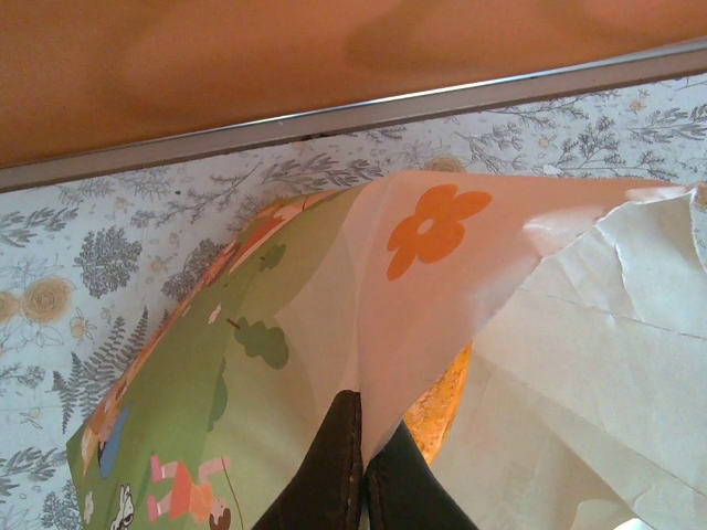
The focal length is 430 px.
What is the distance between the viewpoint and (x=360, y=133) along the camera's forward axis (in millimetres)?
398

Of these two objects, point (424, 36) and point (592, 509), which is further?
point (424, 36)

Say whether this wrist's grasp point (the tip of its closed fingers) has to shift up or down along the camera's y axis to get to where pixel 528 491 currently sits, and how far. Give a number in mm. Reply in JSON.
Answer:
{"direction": "down", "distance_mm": 124}

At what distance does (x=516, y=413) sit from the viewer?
0.31m

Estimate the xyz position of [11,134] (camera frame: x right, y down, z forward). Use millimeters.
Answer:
(-314, -119, 390)

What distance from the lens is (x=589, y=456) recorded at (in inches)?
11.78

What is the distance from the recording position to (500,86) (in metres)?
0.41

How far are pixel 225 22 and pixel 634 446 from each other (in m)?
0.43

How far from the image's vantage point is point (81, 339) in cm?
35.0

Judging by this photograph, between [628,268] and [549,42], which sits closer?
[628,268]

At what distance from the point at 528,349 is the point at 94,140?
43.6 centimetres

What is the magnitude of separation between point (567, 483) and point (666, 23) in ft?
1.36

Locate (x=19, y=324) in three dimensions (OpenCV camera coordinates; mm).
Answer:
(-280, 50, 356)

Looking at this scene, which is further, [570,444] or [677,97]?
[677,97]

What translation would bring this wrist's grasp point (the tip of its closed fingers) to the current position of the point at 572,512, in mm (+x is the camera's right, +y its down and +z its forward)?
(147, 136, 194)

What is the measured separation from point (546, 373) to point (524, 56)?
0.29 metres

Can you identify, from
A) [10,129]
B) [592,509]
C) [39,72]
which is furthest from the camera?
[10,129]

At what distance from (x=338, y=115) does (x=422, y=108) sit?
0.08 meters

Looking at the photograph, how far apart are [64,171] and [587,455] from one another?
50.2cm

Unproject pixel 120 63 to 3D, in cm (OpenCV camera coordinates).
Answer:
(-18.7, -16.0, 34.1)

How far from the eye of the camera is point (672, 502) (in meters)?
0.29

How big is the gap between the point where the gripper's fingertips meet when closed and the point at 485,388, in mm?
249

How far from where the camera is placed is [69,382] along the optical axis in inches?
13.37

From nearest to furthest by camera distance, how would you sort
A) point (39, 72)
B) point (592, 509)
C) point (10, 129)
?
point (592, 509)
point (39, 72)
point (10, 129)

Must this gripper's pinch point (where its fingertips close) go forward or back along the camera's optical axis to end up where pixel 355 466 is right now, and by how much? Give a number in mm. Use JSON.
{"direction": "back", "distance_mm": 32}

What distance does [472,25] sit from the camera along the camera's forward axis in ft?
1.20

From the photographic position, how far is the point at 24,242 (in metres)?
0.38
